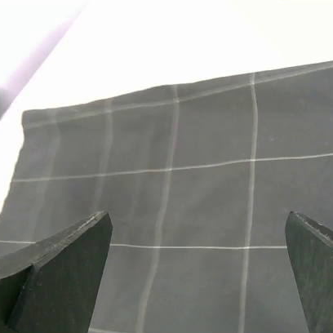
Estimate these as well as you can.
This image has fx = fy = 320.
Q1. How far is it, along the gripper's heading, from the fingertips to the placemat located at <207, 207>? Write numbers in words.
A1. eleven centimetres

Q2. Sideways move to line up with the placemat located at <207, 207>, please. Write numbers in words.
A2. right by one centimetre

